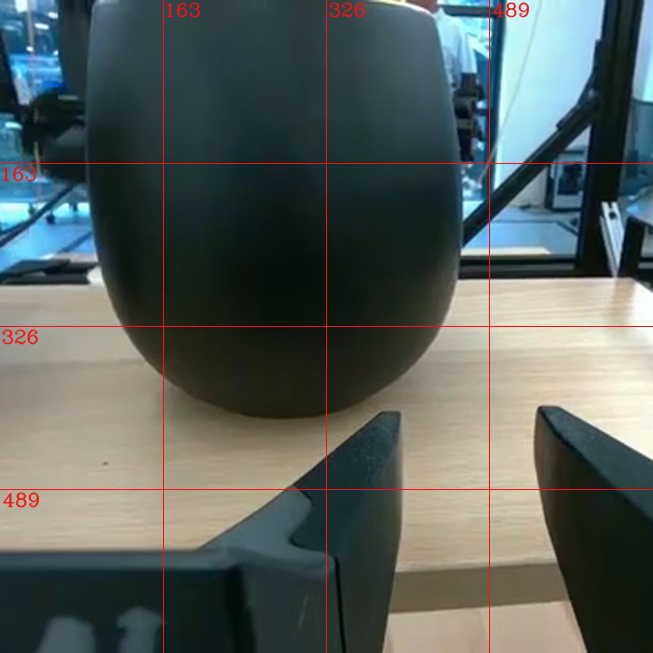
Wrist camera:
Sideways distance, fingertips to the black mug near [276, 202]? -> 1.6 inches to the left
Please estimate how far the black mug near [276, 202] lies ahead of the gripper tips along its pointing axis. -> ~1.6 inches
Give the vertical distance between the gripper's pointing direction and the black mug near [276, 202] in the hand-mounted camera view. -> 1.5 inches up
